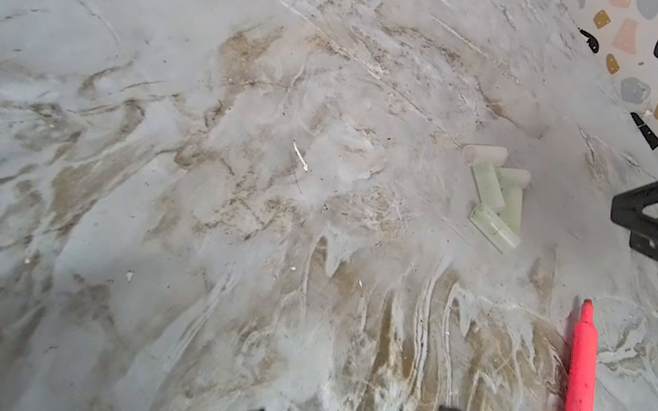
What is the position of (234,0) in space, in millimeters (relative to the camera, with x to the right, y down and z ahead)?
(-60, -125, 294)

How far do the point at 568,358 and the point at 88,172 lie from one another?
0.312 metres

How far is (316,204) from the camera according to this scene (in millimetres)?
260

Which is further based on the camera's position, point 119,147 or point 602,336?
point 602,336

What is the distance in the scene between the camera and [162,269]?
208mm

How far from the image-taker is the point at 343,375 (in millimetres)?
228

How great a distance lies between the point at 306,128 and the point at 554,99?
31.4 cm

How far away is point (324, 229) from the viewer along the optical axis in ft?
0.842

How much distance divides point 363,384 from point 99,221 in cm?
14.2

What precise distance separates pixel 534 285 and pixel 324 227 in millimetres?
171

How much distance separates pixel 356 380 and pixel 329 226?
77 millimetres

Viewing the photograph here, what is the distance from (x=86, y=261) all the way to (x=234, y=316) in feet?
0.214

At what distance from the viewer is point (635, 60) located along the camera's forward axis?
1.917ft

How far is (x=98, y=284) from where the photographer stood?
194mm

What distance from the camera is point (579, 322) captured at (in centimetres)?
32.0

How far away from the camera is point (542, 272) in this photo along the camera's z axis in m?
0.332

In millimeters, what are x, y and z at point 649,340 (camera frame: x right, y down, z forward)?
(267, 104, 364)

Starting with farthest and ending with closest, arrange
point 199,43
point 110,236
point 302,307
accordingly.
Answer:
1. point 199,43
2. point 302,307
3. point 110,236

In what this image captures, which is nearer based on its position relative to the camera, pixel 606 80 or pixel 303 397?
pixel 303 397

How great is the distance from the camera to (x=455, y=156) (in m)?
0.339

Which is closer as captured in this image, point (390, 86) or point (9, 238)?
point (9, 238)

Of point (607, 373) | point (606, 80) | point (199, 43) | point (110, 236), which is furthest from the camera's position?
point (606, 80)

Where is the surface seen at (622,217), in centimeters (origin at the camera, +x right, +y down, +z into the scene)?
(16.2, 0.6, 24.0)
